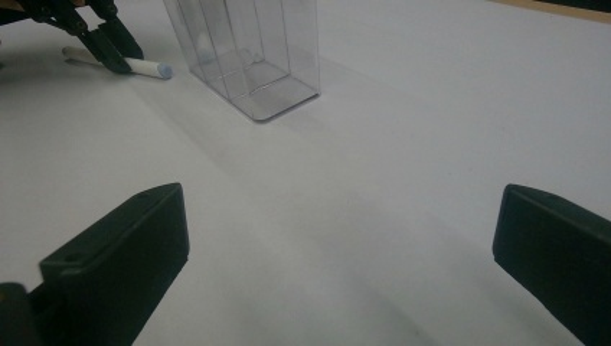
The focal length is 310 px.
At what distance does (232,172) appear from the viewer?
187 mm

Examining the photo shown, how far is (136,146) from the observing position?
21.2 centimetres

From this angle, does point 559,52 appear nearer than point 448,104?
No

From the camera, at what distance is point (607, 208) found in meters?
0.15

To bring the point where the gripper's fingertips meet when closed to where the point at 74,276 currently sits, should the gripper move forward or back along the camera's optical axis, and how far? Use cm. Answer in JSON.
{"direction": "back", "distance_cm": 6.1}

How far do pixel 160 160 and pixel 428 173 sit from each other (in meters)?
0.16

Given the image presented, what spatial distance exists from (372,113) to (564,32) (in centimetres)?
23.1

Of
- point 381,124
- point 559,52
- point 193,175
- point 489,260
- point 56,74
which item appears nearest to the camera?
point 489,260

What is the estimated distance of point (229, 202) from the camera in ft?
0.56

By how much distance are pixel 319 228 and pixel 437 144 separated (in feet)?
0.31

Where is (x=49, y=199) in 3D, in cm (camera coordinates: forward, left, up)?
(18.1, 14.9, -1.6)

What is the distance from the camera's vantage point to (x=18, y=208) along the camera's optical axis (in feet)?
0.58

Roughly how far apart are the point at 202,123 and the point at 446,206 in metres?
0.17

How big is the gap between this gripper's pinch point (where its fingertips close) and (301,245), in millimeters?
46

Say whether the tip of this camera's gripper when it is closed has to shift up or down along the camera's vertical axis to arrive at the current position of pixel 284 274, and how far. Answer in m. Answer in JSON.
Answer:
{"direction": "down", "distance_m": 0.038}

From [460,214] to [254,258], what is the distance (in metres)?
0.10

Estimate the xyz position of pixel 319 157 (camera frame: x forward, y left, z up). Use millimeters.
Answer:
(191, -9, 9)

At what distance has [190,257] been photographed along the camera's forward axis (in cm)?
14.7

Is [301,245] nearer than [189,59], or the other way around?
[301,245]

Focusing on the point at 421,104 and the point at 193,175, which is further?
the point at 421,104

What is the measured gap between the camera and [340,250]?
145mm

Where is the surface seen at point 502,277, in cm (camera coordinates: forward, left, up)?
(13.0, -8.2, -4.4)

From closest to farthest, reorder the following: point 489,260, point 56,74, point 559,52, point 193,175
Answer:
1. point 489,260
2. point 193,175
3. point 559,52
4. point 56,74

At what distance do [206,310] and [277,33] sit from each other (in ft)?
0.52

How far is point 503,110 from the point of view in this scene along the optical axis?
0.21m

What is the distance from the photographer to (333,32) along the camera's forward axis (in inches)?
13.04

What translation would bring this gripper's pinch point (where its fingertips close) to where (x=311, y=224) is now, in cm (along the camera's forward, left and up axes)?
(4.4, 0.5, -1.9)
